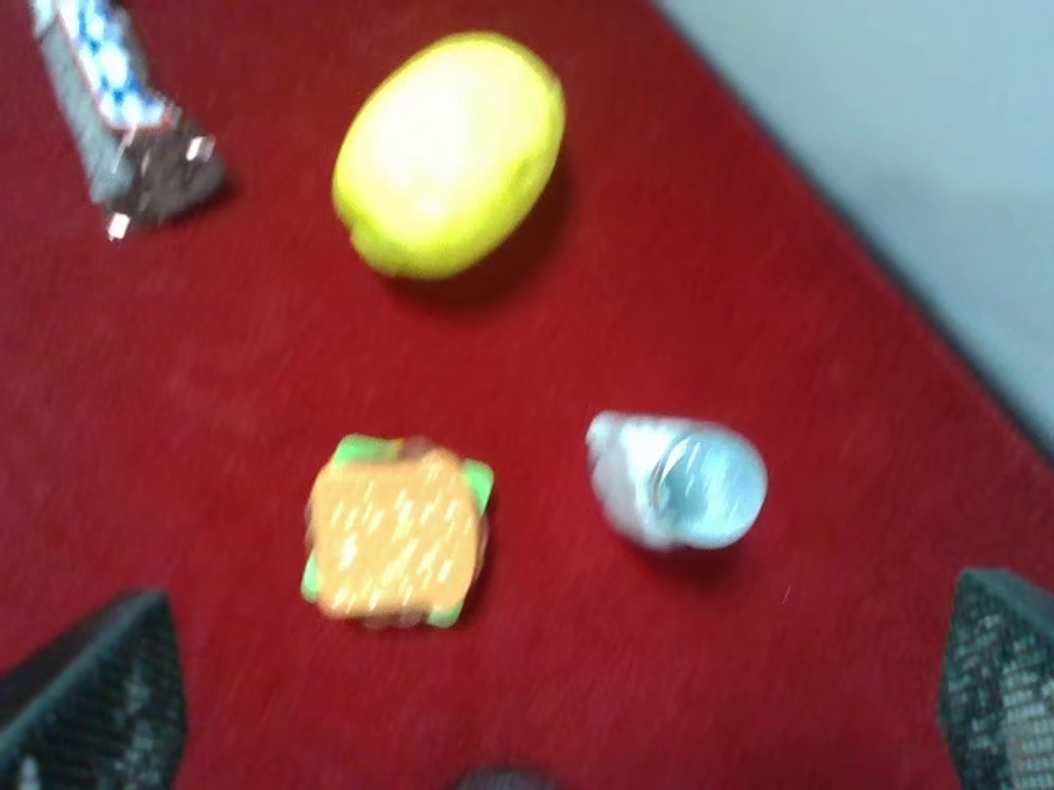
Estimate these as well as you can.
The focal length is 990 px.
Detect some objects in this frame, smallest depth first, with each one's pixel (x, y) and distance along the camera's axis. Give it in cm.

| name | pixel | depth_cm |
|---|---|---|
| clear plastic bottle | [664, 483] | 28.8 |
| yellow lemon | [458, 144] | 29.3 |
| toy hamburger | [396, 534] | 31.6 |

